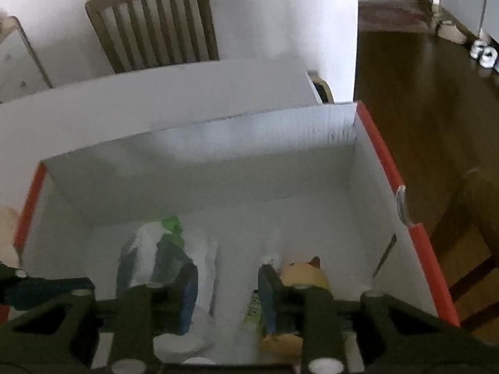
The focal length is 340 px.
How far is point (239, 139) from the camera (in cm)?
26.0
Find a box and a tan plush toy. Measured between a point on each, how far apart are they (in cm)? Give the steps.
Box: at (314, 173), depth ~ 29.4 cm
Tan plush toy: at (299, 272), depth ~ 22.9 cm
Difference in the image plane ~ 7.9 cm
Depth difference = 29.4 - 22.9 = 6.5 cm
Distance = sqrt(difference in the image plane**2 + depth difference**2) = sqrt(7.9**2 + 6.5**2) = 10.2 cm
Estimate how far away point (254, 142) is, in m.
0.26
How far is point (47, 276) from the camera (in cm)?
23.7
